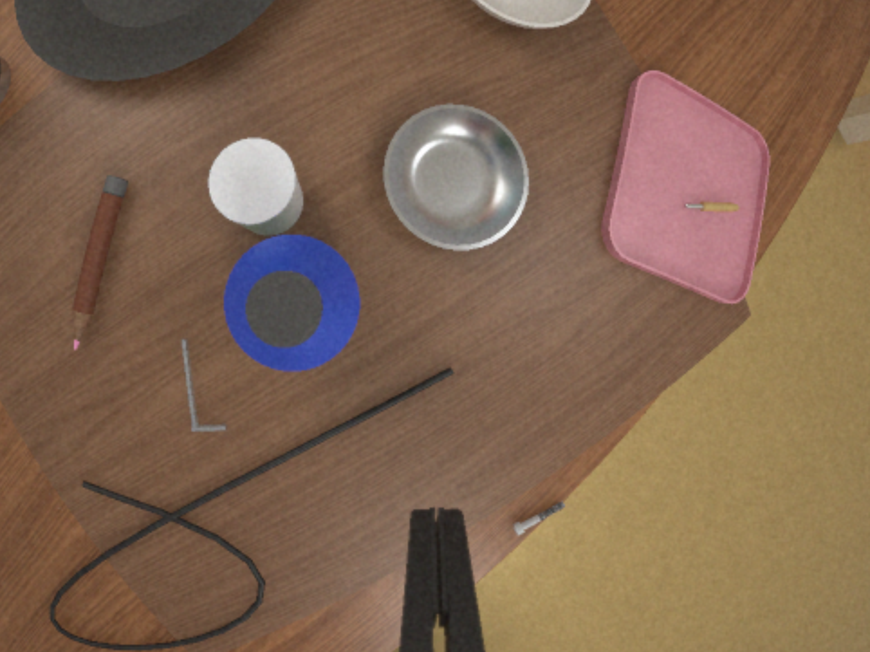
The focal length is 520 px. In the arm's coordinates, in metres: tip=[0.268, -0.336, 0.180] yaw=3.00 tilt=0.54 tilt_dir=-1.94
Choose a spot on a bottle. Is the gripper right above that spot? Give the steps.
Bottle: pixel (291, 302)
Where the gripper would land: (369, 366)
Offset right in the picture ≈ -0.040 m
Offset up in the picture ≈ 0.048 m
Picture right, in the arm's axes = (cos(yaw), sin(yaw)) = (cos(3.00), sin(3.00)) = (-0.990, 0.141)
Picture up, in the arm's axes = (-sin(yaw), cos(yaw)) = (-0.141, -0.990)
Move = offset right × picture right + offset up × picture up = -0.040 × (-0.990, 0.141) + 0.048 × (-0.141, -0.990) = (0.033, -0.053) m
Target = tip + move = (0.268, -0.336) + (0.033, -0.053) = (0.301, -0.389) m
Distance to move = √(0.033² + (-0.053)²) = 0.062 m
Lined up (within 0.02 m)? 0.062 ≥ 0.02, so no
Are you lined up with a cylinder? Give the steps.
Cylinder: pixel (257, 186)
Where the gripper would land: (369, 366)
Offset right in the picture ≈ -0.061 m
Offset up in the picture ≈ 0.101 m
Picture right, in the arm's axes = (cos(yaw), sin(yaw)) = (cos(3.00), sin(3.00)) = (-0.990, 0.141)
Picture up, in the arm's axes = (-sin(yaw), cos(yaw)) = (-0.141, -0.990)
Move = offset right × picture right + offset up × picture up = -0.061 × (-0.990, 0.141) + 0.101 × (-0.141, -0.990) = (0.046, -0.109) m
Target = tip + move = (0.268, -0.336) + (0.046, -0.109) = (0.314, -0.445) m
Distance to move = √(0.046² + (-0.109)²) = 0.118 m
Lined up (within 0.02 m)? 0.118 ≥ 0.02, so no
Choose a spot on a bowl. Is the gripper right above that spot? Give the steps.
Bowl: pixel (455, 177)
Where the gripper would land: (369, 366)
Offset right in the picture ≈ 0.055 m
Offset up in the picture ≈ 0.122 m
Picture right, in the arm's axes = (cos(yaw), sin(yaw)) = (cos(3.00), sin(3.00)) = (-0.990, 0.141)
Picture up, in the arm's axes = (-sin(yaw), cos(yaw)) = (-0.141, -0.990)
Move = offset right × picture right + offset up × picture up = 0.055 × (-0.990, 0.141) + 0.122 × (-0.141, -0.990) = (-0.072, -0.113) m
Target = tip + move = (0.268, -0.336) + (-0.072, -0.113) = (0.196, -0.449) m
Distance to move = √((-0.072)² + (-0.113)²) = 0.134 m
Lined up (within 0.02 m)? 0.134 ≥ 0.02, so no
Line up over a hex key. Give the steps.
Hex key: pixel (192, 396)
Where the gripper would land: (369, 366)
Offset right in the picture ≈ -0.115 m
Offset up in the picture ≈ -0.020 m
Picture right, in the arm's axes = (cos(yaw), sin(yaw)) = (cos(3.00), sin(3.00)) = (-0.990, 0.141)
Picture up, in the arm's axes = (-sin(yaw), cos(yaw)) = (-0.141, -0.990)
Move = offset right × picture right + offset up × picture up = -0.115 × (-0.990, 0.141) + (-0.020) × (-0.141, -0.990) = (0.117, 0.004) m
Target = tip + move = (0.268, -0.336) + (0.117, 0.004) = (0.385, -0.332) m
Distance to move = √(0.117² + 0.004²) = 0.117 m
Already lined up (within 0.02 m)? 0.117 ≥ 0.02, so no
